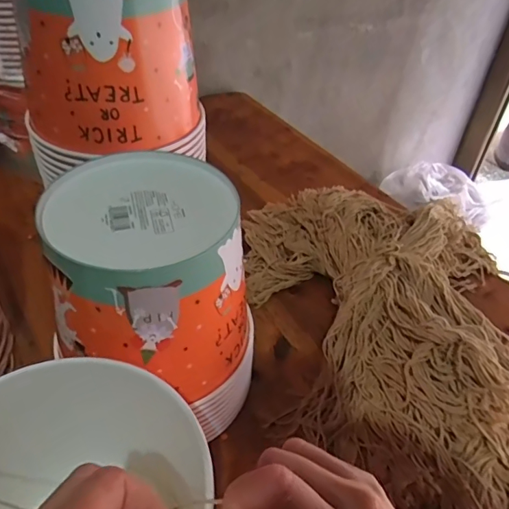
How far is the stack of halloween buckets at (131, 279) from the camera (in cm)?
36.7
